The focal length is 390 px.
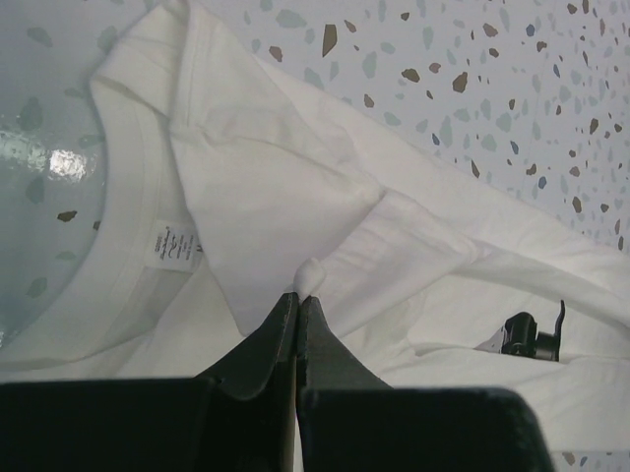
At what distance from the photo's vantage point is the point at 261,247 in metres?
0.239

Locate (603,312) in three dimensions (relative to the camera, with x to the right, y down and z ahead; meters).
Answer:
(0.335, 0.087, 0.449)

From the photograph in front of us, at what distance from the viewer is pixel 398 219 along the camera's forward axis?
27.6 centimetres

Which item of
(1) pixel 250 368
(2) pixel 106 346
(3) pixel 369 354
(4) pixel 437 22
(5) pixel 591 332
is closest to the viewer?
(1) pixel 250 368

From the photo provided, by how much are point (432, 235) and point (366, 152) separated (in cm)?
8.0

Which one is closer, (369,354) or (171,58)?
(171,58)

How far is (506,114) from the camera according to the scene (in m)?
0.372

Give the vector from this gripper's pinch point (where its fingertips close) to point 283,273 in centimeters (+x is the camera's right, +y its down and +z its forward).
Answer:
(-1.5, -0.3, 9.3)

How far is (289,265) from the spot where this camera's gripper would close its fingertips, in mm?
97

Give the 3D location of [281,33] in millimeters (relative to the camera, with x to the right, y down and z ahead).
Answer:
(-27, -139, 257)

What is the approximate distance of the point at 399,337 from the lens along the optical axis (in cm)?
29.8

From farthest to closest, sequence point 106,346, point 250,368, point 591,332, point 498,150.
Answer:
point 591,332, point 498,150, point 106,346, point 250,368

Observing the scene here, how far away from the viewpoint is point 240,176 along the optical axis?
0.773 feet

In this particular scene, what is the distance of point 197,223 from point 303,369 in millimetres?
163

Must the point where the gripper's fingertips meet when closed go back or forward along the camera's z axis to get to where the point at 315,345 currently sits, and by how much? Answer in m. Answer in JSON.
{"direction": "back", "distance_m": 0.055}

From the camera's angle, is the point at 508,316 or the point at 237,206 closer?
the point at 237,206

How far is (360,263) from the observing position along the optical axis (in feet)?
0.825

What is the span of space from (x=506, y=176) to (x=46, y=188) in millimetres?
369

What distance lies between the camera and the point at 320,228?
0.848 ft

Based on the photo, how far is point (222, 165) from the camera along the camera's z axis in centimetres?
23.1

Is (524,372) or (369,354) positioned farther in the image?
(524,372)

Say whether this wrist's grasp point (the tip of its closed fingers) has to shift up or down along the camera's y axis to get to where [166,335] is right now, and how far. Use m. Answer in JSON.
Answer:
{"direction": "down", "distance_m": 0.032}

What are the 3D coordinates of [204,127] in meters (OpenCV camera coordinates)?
(-0.069, -0.066, 0.224)

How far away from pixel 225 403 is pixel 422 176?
30.1cm

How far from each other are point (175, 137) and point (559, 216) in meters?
0.400

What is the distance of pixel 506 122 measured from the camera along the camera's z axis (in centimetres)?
37.2

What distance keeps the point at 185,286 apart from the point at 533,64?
0.402 metres
